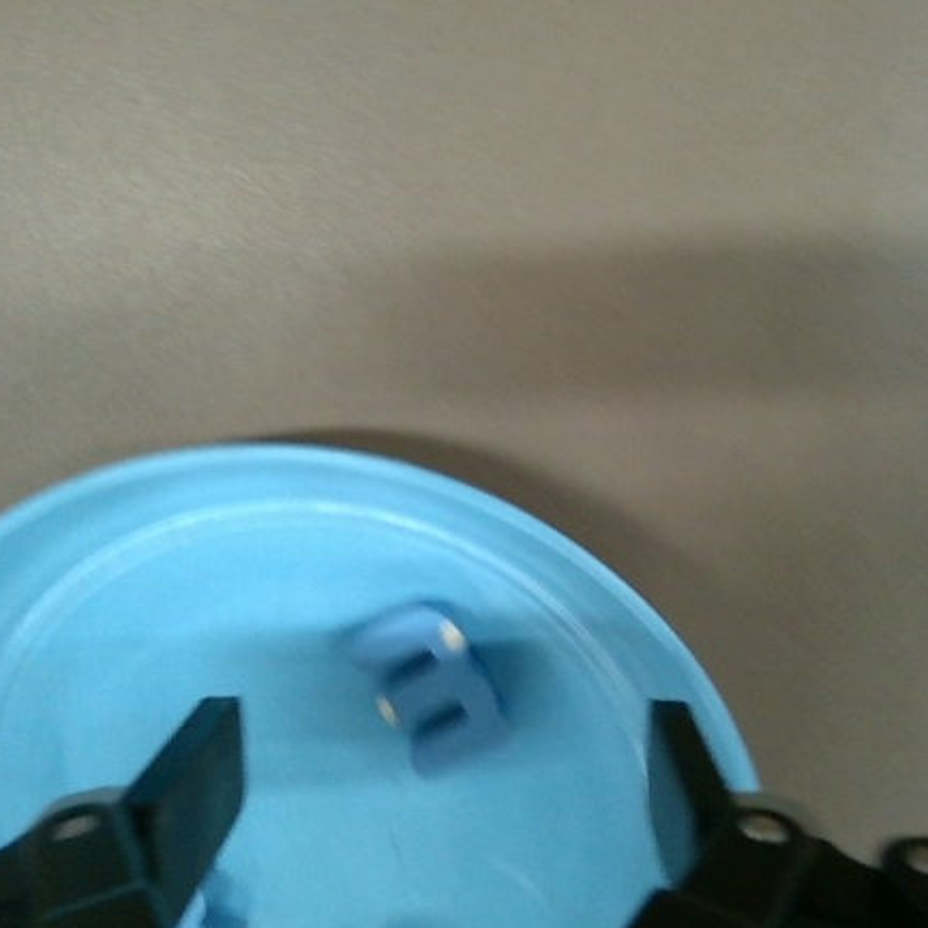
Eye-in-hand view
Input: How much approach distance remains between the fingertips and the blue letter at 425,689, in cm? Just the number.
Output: 1.4
